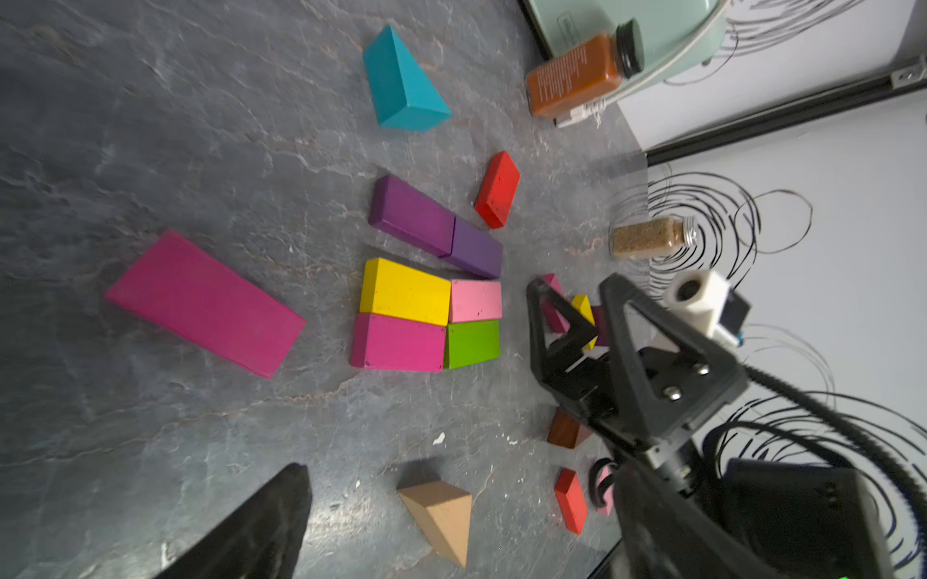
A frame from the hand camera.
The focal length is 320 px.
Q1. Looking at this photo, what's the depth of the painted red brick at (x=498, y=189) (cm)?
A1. 27.8 centimeters.

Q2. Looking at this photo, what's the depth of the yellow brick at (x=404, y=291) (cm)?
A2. 19.7 centimeters.

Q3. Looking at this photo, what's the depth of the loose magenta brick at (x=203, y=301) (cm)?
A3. 12.4 centimeters.

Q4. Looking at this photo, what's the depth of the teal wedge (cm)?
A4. 18.6 centimeters.

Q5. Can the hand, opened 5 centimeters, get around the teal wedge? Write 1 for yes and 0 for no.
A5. 1

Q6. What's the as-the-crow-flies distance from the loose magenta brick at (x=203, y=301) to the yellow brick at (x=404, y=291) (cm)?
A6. 9.8 centimeters.

